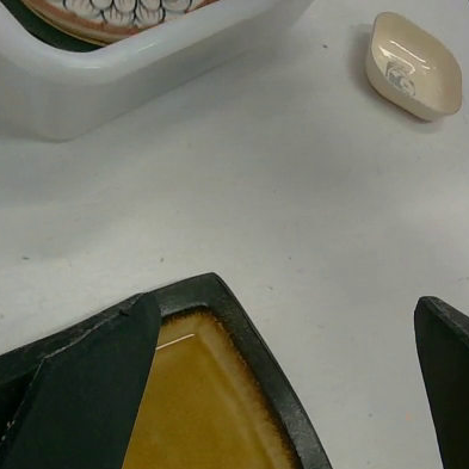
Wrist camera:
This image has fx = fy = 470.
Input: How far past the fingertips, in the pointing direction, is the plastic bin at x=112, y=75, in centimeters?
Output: 17.2
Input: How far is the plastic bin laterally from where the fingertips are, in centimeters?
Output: 10.7 to the left
